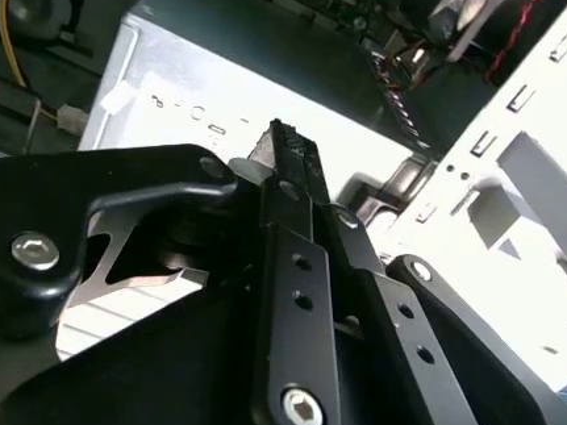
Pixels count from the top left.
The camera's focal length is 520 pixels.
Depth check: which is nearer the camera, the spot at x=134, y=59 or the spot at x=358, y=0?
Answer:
The spot at x=134, y=59, it seems.
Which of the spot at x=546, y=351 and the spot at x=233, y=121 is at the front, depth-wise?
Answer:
Closer: the spot at x=233, y=121
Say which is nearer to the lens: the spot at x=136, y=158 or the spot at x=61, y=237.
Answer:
the spot at x=61, y=237
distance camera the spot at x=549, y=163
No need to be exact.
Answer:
The spot at x=549, y=163 sits about 0.36 metres away.
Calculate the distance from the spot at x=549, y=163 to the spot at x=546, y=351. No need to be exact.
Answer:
Somewhere around 0.26 metres.
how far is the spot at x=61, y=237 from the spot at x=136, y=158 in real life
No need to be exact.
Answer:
The distance is about 0.03 metres.
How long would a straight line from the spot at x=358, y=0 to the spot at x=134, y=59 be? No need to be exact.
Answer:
~0.18 metres
